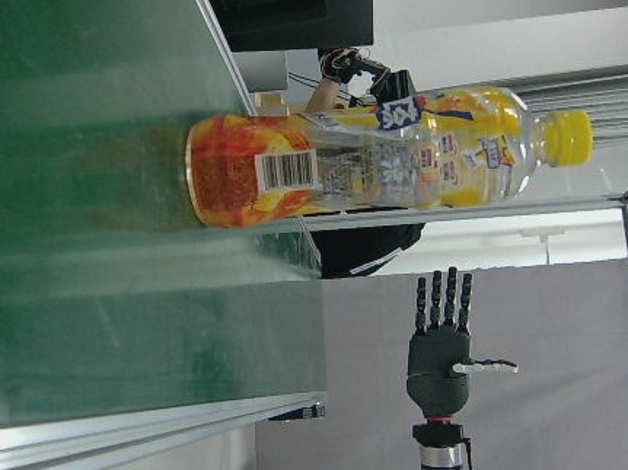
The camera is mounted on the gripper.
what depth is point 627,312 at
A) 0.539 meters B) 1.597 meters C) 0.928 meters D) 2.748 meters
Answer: B
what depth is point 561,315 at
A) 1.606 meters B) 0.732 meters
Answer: A
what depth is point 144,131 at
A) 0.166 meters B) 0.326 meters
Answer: B
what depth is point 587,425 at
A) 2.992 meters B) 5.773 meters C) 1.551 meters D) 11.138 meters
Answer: C
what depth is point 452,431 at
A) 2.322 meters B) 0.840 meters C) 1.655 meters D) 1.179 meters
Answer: D
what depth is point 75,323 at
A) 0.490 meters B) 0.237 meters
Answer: B
